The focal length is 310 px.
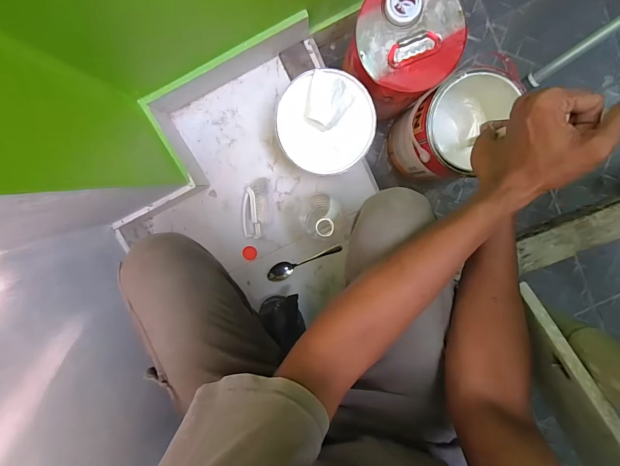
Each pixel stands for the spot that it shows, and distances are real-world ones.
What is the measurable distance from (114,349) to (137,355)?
0.143 feet

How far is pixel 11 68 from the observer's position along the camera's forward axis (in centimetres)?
29.6

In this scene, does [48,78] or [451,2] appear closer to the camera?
[48,78]

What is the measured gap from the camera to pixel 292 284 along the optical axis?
0.713m

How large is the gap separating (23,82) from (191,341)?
1.069 feet

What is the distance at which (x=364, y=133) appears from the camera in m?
0.528

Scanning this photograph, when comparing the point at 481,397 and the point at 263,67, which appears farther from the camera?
the point at 263,67

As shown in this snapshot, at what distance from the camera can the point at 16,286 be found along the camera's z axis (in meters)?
0.373

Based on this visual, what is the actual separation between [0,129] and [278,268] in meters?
0.479

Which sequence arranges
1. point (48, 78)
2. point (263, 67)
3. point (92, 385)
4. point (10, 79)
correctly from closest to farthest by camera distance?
point (10, 79)
point (48, 78)
point (92, 385)
point (263, 67)

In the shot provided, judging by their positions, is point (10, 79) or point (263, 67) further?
point (263, 67)

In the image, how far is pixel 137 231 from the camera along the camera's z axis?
0.646 metres

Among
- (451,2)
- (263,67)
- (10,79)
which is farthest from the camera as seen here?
(263,67)

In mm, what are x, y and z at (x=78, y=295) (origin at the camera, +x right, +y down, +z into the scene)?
(-325, 87, 442)

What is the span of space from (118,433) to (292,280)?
39.5 centimetres

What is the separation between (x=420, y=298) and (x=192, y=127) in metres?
0.561

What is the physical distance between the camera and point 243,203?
65.9 cm

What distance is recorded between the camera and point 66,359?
391 millimetres

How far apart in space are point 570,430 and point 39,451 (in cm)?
61.2

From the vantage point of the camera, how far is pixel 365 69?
50.6 cm

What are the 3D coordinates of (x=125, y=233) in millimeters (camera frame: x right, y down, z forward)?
(-358, 1, 613)

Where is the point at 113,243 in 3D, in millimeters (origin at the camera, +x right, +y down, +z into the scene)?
(-354, 19, 568)

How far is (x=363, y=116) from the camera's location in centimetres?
52.2
